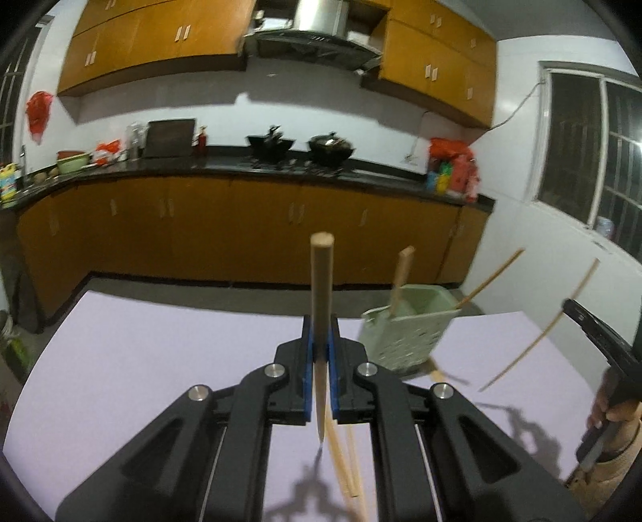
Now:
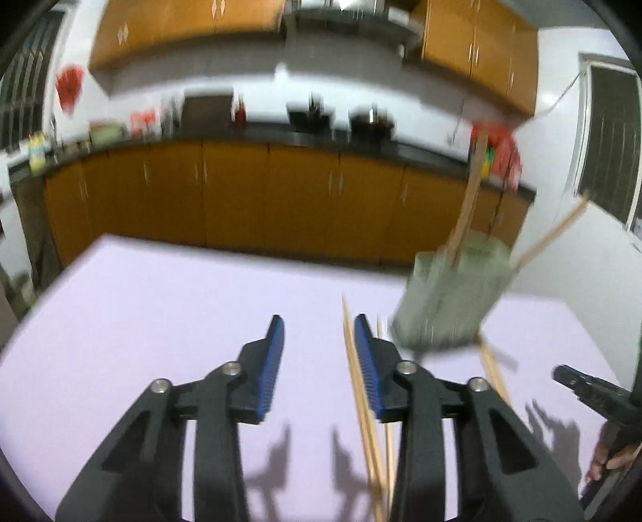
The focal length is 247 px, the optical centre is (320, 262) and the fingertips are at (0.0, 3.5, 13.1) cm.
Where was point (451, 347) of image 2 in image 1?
[403, 375]
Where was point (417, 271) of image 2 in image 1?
[366, 322]
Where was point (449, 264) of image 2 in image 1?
[393, 315]
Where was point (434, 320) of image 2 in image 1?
[385, 357]
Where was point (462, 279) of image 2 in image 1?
[407, 323]
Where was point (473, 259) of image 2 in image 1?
[418, 303]
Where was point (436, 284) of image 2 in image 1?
[383, 331]
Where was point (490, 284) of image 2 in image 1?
[435, 322]
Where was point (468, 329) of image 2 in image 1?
[418, 359]
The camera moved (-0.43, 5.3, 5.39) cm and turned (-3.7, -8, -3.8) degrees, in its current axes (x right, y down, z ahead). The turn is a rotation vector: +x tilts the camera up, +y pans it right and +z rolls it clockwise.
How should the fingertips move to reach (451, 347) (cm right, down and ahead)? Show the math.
In image 1: (403, 375)
Lens distortion: too large to triangulate
Depth by eye ≈ 29.9 cm
Right of the camera ≈ 18.6 cm
Down from the camera ≈ 12.1 cm
Offset = (right, down, depth) − fingertips = (18.6, 12.1, 29.9) − (0.0, 3.5, 13.1) = (18.6, 8.6, 16.8) cm
Between the fingers? no
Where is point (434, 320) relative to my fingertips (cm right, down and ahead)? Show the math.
In image 1: (385, 357)
Lens distortion: too large to triangulate
Depth by eye ≈ 25.5 cm
Right of the camera ≈ 13.1 cm
Down from the camera ≈ 6.6 cm
Offset = (right, down, depth) − fingertips = (13.1, 6.6, 25.5) − (0.0, 3.5, 13.1) = (13.1, 3.1, 12.4) cm
Between the fingers? no
